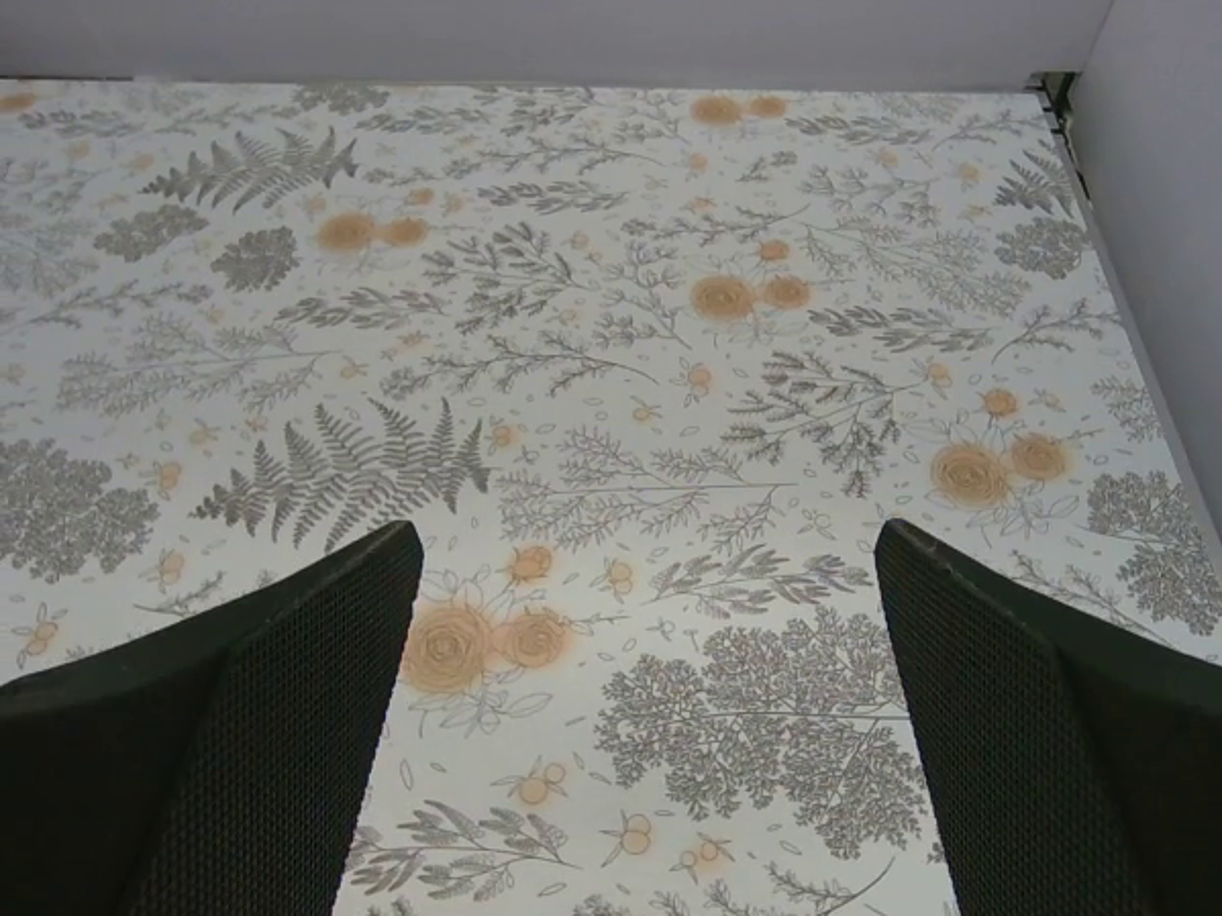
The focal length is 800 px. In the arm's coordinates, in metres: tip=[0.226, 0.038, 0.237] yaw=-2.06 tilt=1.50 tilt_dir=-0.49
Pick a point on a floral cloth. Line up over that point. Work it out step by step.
Floral cloth: at (645, 343)
Spot straight below the gripper: (665, 803)
Error right in the image ~ -0.010 m
Error up in the image ~ 0.255 m
Image right, in the arm's axes = (cos(yaw), sin(yaw)) = (cos(-2.06), sin(-2.06)) = (-0.470, -0.883)
Image up, in the arm's axes = (-sin(yaw), cos(yaw)) = (0.883, -0.470)
Move = error right * image right + error up * image up = -0.010 * (-0.470, -0.883) + 0.255 * (0.883, -0.470) = (0.230, -0.111) m
New position = tip + move = (0.226, 0.038) + (0.230, -0.111) = (0.456, -0.073) m
Length of the move = sqrt(0.230**2 + (-0.111)**2) = 0.255 m
Lined up before moving (within 0.02 m)? 0.255 >= 0.02, so no
